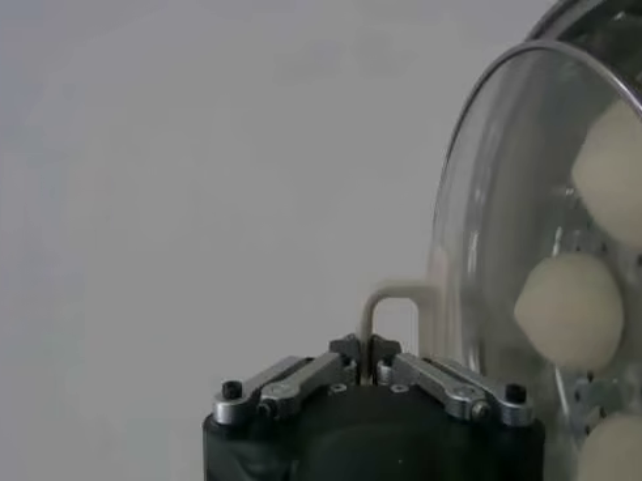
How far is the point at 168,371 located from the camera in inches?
21.71

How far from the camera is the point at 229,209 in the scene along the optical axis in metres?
0.56

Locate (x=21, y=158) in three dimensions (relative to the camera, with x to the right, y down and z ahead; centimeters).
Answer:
(-38.7, -10.6, 56.9)

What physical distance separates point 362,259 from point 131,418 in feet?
1.17

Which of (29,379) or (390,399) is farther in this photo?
(29,379)

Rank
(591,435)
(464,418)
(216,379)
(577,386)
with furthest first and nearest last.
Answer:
(216,379) > (577,386) > (591,435) > (464,418)

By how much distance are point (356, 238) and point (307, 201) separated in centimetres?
7.8

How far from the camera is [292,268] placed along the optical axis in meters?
0.55

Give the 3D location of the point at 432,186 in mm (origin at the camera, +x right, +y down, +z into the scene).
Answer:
(146, -71, 558)

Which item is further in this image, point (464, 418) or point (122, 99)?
point (122, 99)

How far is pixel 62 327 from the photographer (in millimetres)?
560

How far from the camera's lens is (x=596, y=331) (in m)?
0.23

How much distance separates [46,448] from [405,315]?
486 millimetres

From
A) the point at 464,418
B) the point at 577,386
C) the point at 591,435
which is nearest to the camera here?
the point at 464,418

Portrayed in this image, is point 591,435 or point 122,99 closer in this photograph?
point 591,435

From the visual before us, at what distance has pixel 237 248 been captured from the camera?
55.7cm

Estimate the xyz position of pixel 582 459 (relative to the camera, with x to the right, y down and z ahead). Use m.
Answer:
(0.138, 0.115, 0.218)

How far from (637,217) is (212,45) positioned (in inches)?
21.23

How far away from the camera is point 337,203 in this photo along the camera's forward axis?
21.96 inches

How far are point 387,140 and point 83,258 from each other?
0.42m

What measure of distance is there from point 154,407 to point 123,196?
0.890ft

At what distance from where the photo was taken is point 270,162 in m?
0.56

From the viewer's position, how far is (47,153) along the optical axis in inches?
22.36
